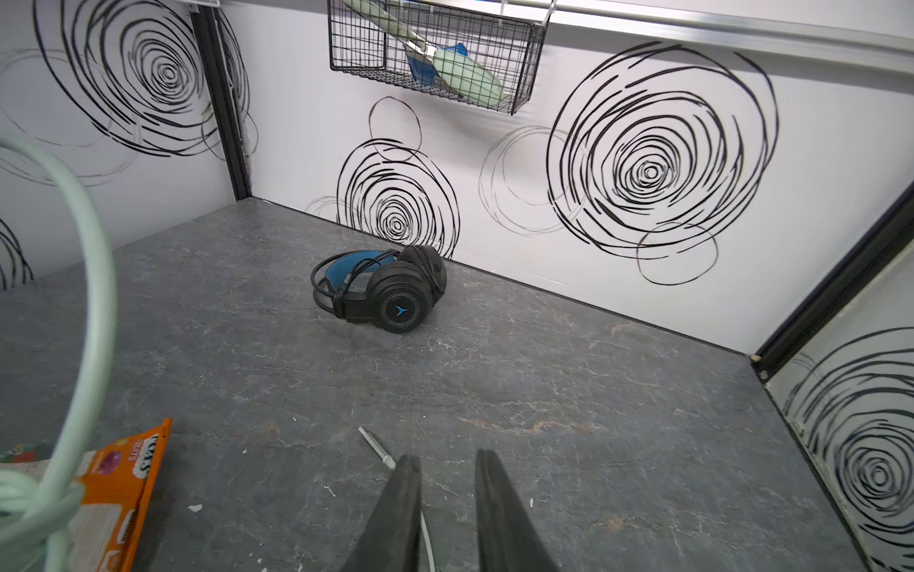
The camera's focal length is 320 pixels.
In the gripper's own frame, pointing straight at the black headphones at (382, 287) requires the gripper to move down.
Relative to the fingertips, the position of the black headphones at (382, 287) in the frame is higher.
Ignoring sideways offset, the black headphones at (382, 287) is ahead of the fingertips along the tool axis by 34cm.
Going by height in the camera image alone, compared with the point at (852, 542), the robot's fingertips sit higher.
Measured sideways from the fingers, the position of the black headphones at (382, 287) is 9cm to the left.
